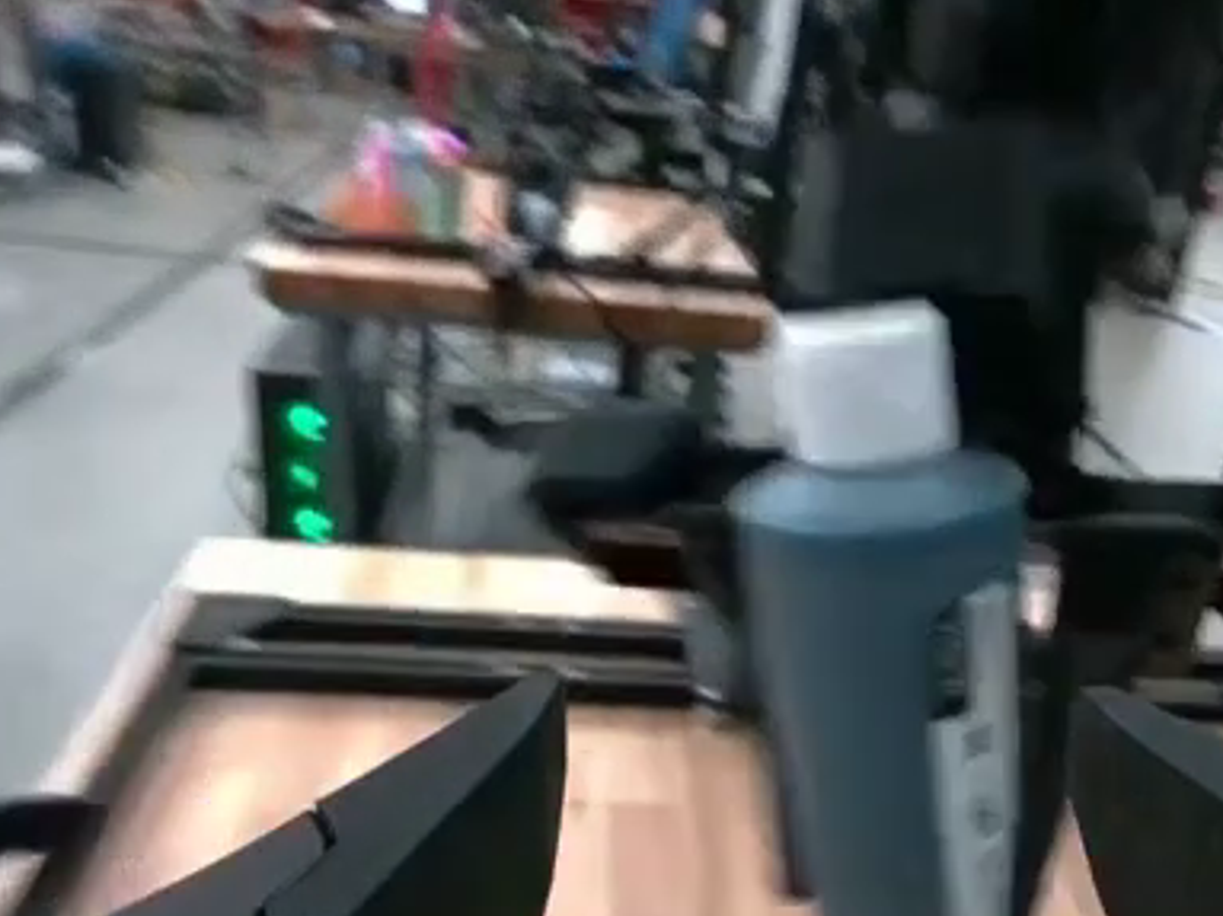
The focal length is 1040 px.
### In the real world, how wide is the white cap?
0.029 m wide.

